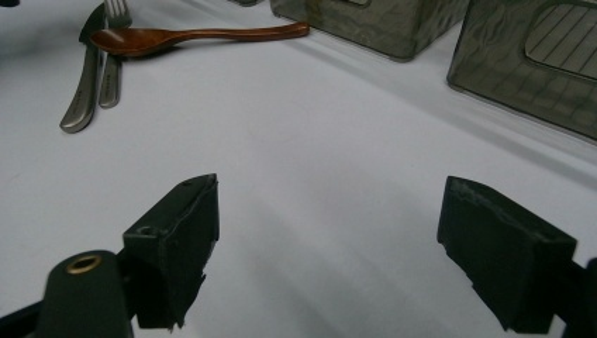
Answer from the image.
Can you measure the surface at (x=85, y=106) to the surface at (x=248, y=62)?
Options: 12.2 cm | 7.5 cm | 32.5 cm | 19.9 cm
12.2 cm

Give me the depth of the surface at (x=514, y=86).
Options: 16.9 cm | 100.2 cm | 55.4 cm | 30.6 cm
16.9 cm

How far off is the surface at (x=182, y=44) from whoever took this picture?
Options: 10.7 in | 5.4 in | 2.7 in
10.7 in

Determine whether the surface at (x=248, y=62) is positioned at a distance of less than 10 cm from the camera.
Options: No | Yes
No

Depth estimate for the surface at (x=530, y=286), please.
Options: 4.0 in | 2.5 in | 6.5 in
2.5 in

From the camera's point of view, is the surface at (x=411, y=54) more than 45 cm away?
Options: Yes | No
No

